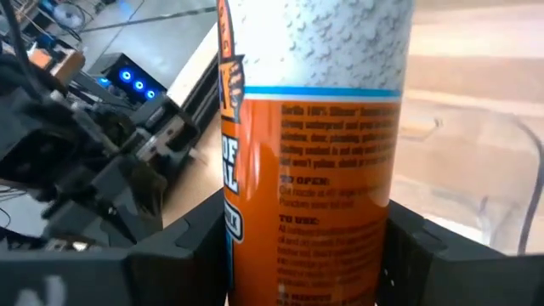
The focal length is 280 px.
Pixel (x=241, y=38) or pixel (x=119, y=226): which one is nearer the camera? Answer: It looks like pixel (x=241, y=38) is nearer.
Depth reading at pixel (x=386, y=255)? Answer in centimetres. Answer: Pixel (x=386, y=255) sits about 7.6 centimeters away.
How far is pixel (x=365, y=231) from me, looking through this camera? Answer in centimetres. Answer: The depth is 6.6 centimeters.
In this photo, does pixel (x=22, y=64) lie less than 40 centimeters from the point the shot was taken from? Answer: Yep
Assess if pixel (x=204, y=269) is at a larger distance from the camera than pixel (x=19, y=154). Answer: Nope
